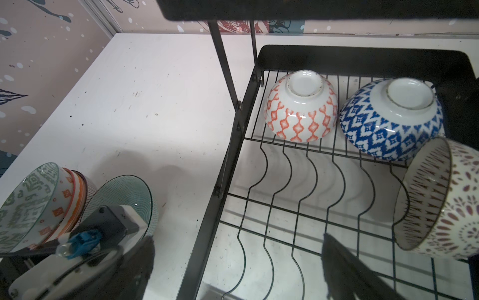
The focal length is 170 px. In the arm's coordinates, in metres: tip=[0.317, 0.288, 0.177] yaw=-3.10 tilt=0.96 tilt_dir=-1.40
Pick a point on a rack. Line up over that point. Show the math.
Rack: at (223, 179)
Going straight down, the gripper lands at: (259, 243)
Offset right in the image ≈ -0.037 m
Offset up in the image ≈ 0.070 m
Image right, in the arm's axes = (cos(yaw), sin(yaw)) = (cos(-3.10), sin(-3.10)) = (-0.999, -0.042)
Image up, in the arm's axes = (-sin(yaw), cos(yaw)) = (0.042, -0.999)
Move = offset right · image right + offset up · image up = -0.037 · (-0.999, -0.042) + 0.070 · (0.042, -0.999) = (0.040, -0.068) m
Target = tip + move = (0.317, 0.288) + (0.040, -0.068) = (0.357, 0.220) m
Length of the move = √(0.040² + (-0.068)²) = 0.079 m
Lined up to begin with (within 0.02 m)? 0.079 ≥ 0.02, so no
